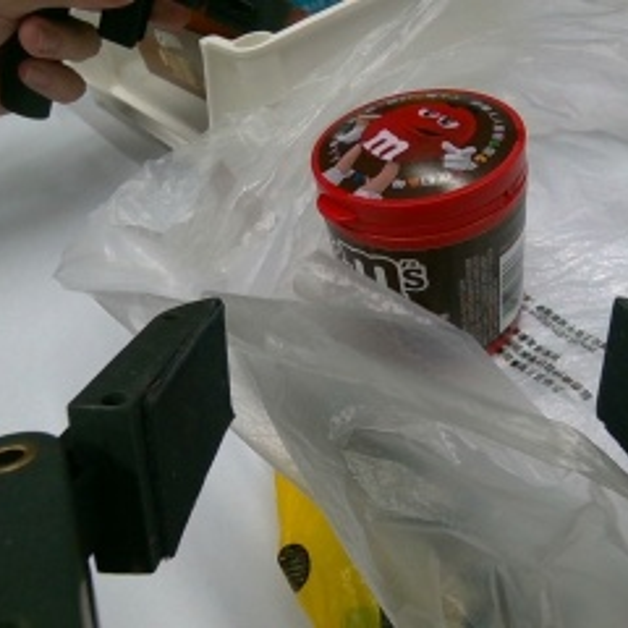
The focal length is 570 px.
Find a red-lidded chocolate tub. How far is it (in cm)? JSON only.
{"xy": [419, 197], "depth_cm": 15.0}
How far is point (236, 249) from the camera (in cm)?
19.6
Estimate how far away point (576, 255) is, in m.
0.226
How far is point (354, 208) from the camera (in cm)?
15.6
